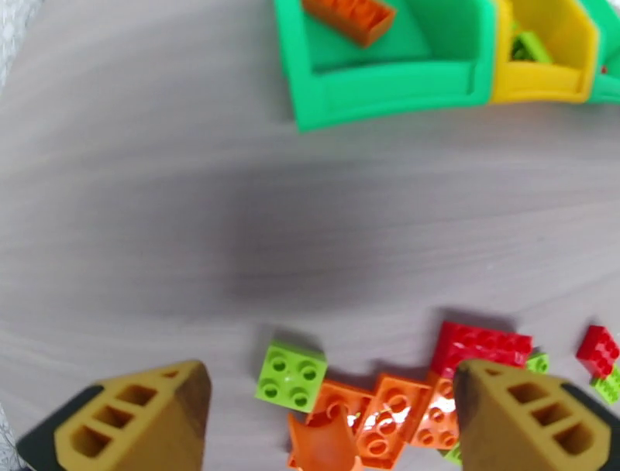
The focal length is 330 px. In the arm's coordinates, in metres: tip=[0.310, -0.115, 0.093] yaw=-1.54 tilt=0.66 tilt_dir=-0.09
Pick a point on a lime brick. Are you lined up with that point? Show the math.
Lime brick: at (292, 377)
Going straight down, the gripper lands at: (313, 337)
Error right in the picture ≈ -0.013 m
Error up in the picture ≈ -0.020 m
Picture right, in the arm's axes = (cos(yaw), sin(yaw)) = (cos(-1.54), sin(-1.54)) = (0.031, -1.000)
Picture up, in the arm's axes = (-sin(yaw), cos(yaw)) = (1.000, 0.031)
Move = error right * picture right + error up * picture up = -0.013 * (0.031, -1.000) + (-0.020) * (1.000, 0.031) = (-0.020, 0.012) m
Target = tip + move = (0.310, -0.115) + (-0.020, 0.012) = (0.290, -0.103) m
Distance to move = sqrt((-0.020)^2 + 0.012^2) = 0.023 m
Lined up (within 0.02 m)? 0.023 >= 0.02, so no
